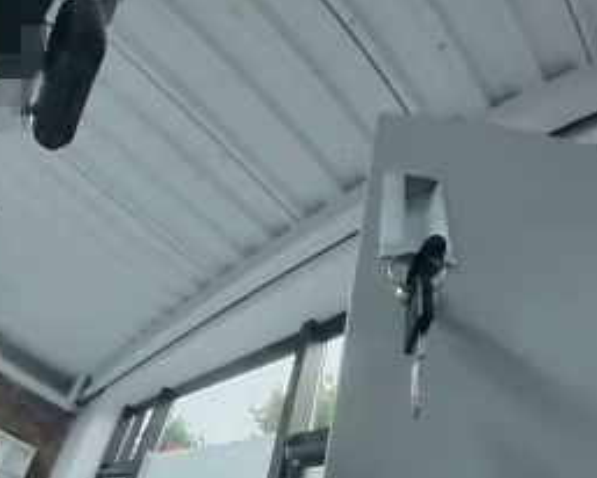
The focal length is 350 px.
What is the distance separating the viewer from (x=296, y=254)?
1.698 m

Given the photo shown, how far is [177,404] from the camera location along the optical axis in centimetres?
254.2

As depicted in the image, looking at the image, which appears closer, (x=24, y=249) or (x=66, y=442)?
(x=24, y=249)

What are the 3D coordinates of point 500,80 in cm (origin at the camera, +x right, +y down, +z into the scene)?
(73.3, -64.2, 122.8)

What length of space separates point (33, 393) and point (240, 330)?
3.171 metres

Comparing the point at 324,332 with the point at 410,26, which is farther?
the point at 324,332

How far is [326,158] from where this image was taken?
63.31 inches

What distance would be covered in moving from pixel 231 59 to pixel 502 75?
3.394ft

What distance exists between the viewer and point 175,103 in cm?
158.6

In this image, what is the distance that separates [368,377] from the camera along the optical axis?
0.402ft

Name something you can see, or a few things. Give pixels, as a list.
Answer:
- door [591,360]

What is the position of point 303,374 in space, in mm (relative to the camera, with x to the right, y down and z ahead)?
(15, 624, 1544)

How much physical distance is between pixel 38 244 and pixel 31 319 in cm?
128.2

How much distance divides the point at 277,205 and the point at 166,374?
5.617 feet

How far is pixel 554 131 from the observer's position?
109.2 cm

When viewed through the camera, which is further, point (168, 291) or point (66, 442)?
point (66, 442)

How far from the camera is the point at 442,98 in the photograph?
133.6 centimetres

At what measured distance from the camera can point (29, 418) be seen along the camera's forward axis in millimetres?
3076
